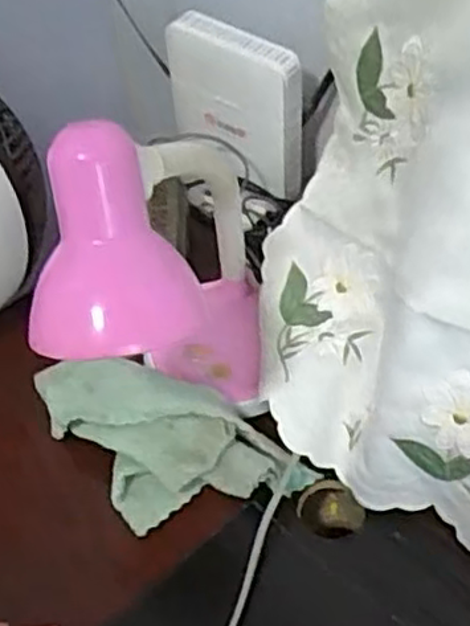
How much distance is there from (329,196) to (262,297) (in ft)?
0.31

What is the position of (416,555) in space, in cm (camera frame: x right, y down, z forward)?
(13.6, 18.1, 62.1)

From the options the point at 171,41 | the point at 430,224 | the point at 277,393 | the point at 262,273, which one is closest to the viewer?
the point at 430,224

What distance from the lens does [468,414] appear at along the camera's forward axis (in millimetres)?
585

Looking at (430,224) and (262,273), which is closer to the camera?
(430,224)

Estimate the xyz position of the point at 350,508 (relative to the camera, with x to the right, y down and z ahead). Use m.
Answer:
(0.097, 0.165, 0.703)

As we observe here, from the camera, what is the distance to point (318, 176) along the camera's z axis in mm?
723

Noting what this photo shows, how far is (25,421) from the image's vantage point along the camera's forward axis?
0.72 meters

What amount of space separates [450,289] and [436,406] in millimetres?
83

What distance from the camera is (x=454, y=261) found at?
1.855 feet

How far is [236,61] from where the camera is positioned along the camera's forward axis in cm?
77.2

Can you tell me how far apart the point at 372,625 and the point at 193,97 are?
0.50 metres

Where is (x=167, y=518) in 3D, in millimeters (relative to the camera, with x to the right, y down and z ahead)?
(-52, 159, 644)

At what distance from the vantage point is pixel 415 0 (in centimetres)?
60.3

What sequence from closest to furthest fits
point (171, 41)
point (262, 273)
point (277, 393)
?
point (277, 393) → point (262, 273) → point (171, 41)

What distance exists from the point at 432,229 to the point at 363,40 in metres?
0.16

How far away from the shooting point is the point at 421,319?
23.00 inches

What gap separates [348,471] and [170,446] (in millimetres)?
140

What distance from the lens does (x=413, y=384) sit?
0.59m

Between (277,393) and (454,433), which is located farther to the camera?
(277,393)

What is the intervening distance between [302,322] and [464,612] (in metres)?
0.25

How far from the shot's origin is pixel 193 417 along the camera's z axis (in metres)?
0.66

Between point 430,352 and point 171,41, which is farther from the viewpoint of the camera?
point 171,41
